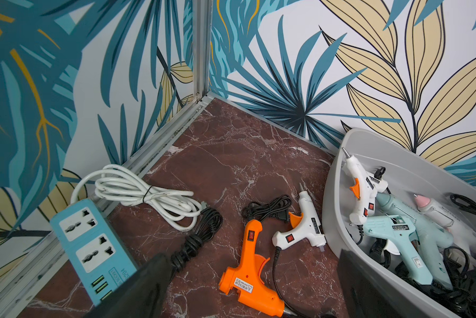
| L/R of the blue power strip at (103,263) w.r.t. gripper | Left |
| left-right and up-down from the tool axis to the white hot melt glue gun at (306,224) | 10.3 centimeters to the right, then 17.8 centimeters down |
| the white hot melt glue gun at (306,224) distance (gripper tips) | 28.2 centimeters |
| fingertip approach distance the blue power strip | 8.8 centimeters |
